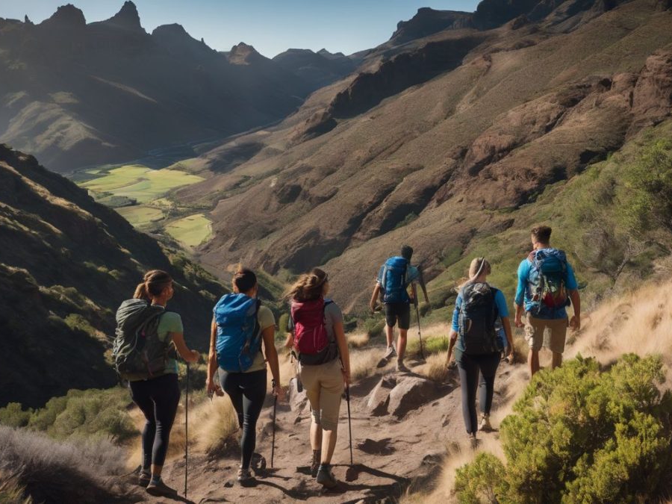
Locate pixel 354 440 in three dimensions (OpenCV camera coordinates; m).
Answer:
(0.24, 2.42, 6.75)

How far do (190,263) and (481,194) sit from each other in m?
29.8

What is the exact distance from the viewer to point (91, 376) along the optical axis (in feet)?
70.7

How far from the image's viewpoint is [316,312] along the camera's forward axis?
5016 millimetres

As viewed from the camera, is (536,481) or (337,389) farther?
(337,389)

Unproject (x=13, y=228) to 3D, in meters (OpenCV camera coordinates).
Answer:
(-18.98, -1.41, 31.20)

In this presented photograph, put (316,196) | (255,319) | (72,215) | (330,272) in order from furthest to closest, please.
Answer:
1. (316,196)
2. (330,272)
3. (72,215)
4. (255,319)

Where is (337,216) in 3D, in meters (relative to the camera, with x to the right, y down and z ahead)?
(0.27, -4.63, 67.69)

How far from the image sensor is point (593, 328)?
8.03 m

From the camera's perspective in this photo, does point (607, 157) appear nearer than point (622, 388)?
No

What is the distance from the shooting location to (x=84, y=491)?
5220 mm

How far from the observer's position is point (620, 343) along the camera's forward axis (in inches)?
249

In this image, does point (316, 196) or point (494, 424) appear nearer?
point (494, 424)

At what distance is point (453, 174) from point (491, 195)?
10.8 meters

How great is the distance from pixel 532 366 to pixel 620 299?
3658mm

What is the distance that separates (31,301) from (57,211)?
18046 mm

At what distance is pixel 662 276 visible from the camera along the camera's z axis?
34.0 ft

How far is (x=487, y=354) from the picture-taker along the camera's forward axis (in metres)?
5.33

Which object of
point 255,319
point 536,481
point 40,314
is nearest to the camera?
point 536,481

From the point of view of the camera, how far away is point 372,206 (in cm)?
6580

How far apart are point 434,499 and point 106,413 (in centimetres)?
827

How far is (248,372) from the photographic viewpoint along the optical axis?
17.1 feet

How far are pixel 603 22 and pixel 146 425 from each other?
90735 millimetres
